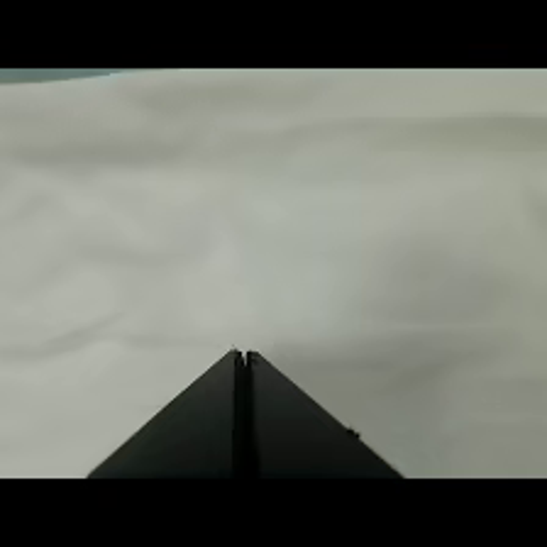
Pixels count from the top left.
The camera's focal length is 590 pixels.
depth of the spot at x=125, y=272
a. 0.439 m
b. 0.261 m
b. 0.261 m
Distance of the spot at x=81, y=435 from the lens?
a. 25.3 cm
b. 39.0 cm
a. 25.3 cm
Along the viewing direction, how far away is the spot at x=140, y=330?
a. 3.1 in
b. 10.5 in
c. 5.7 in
b. 10.5 in
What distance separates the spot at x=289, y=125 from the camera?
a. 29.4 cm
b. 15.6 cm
a. 29.4 cm
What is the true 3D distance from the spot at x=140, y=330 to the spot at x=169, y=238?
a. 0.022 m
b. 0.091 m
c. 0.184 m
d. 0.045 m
d. 0.045 m
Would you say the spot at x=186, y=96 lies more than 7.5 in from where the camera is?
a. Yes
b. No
a. Yes
